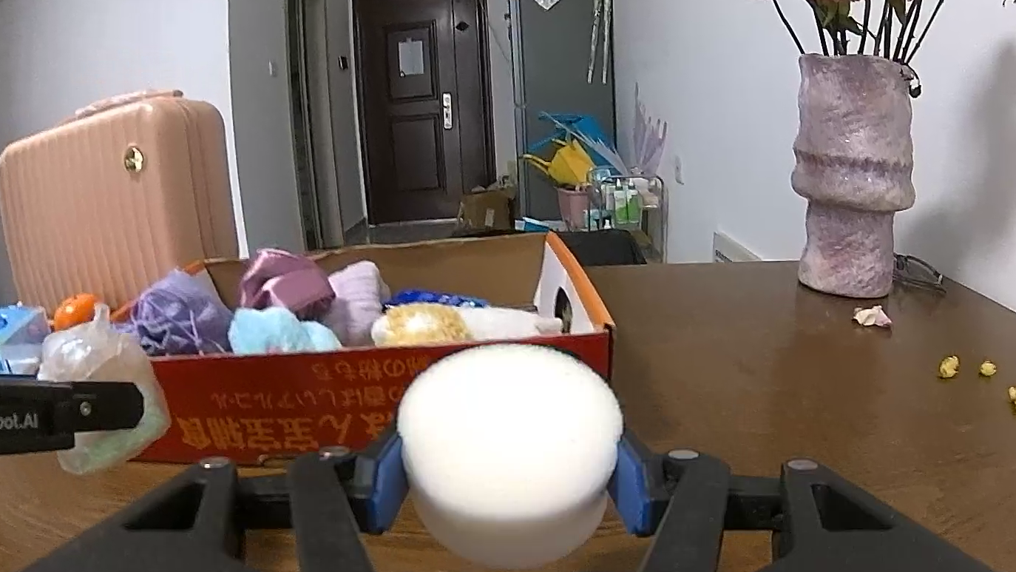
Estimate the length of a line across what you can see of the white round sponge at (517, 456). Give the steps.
Real span: about 4.7 cm
Opposite edges: (403, 456), (616, 456)
Apparent span = 616 - 403 = 213 px
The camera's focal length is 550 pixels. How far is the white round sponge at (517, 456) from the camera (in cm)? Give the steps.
Distance = focal length * real span / apparent span = 550 * 4.7 / 213 = 12.1 cm
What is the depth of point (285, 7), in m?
2.979
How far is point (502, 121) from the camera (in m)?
4.581
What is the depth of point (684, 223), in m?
1.783
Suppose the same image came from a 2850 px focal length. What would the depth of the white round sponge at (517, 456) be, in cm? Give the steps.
Distance = focal length * real span / apparent span = 2850 * 4.7 / 213 = 62.9 cm
